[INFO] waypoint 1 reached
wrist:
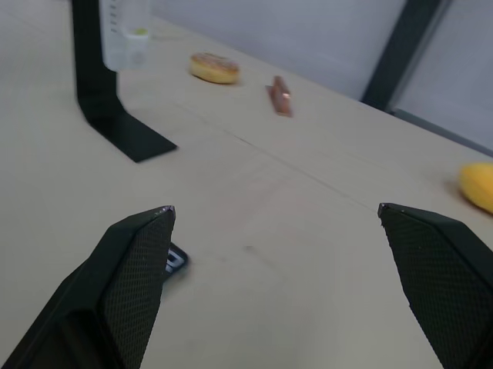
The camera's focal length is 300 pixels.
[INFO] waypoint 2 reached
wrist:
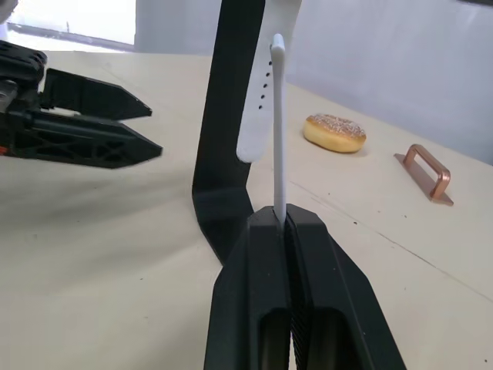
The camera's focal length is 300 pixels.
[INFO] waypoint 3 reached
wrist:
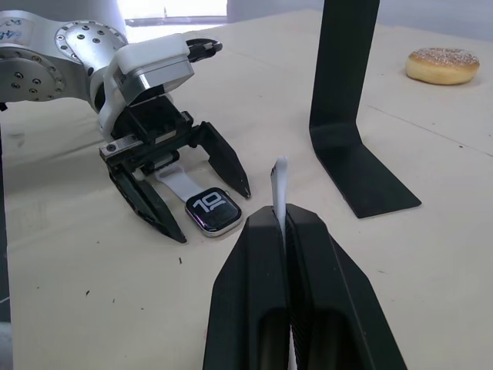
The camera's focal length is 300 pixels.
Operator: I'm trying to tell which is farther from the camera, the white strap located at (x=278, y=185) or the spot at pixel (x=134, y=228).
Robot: The spot at pixel (x=134, y=228)
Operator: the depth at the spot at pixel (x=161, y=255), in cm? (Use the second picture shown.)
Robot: 20.5 cm
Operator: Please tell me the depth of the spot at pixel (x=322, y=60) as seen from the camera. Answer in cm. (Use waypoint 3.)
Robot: 26.3 cm
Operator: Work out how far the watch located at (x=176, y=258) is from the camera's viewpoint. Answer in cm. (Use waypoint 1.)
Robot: 20.0 cm
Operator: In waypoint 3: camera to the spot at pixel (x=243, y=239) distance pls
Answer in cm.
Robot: 7.6 cm
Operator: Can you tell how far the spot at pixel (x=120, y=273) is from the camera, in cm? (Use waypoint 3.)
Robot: 19.9 cm
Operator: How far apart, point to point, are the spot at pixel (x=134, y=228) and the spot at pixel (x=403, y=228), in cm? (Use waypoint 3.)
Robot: 20.0 cm
